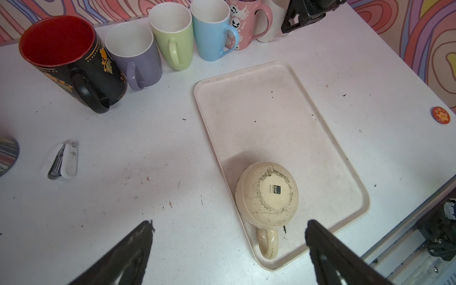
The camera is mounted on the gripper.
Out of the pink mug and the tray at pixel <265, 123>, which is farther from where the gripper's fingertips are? the pink mug
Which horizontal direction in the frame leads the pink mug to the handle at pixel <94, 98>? left
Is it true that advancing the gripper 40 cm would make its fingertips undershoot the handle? no
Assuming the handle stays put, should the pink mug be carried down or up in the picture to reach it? down
